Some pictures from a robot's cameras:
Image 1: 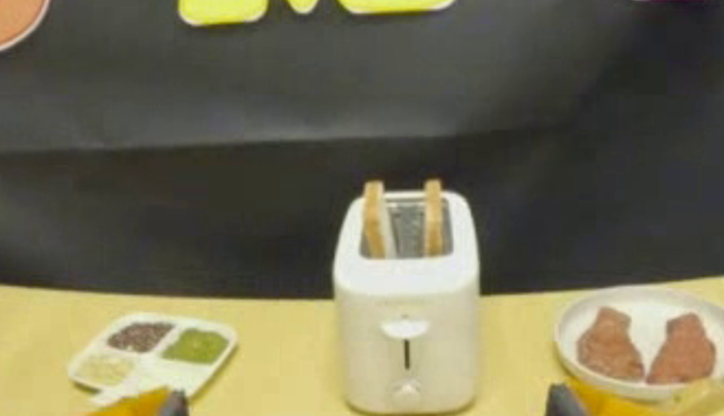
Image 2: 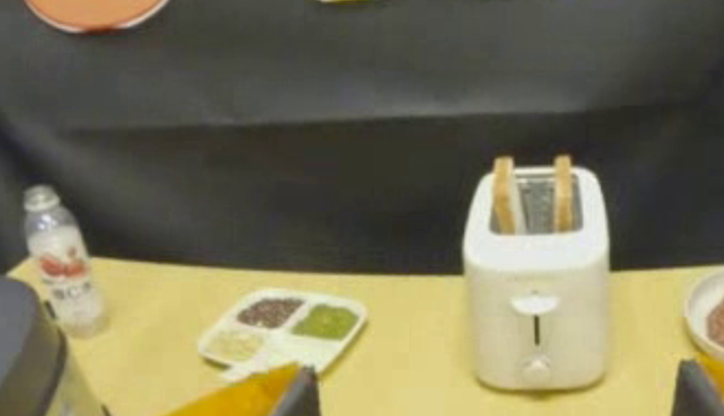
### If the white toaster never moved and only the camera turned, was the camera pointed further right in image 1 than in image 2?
yes

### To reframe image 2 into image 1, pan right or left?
right

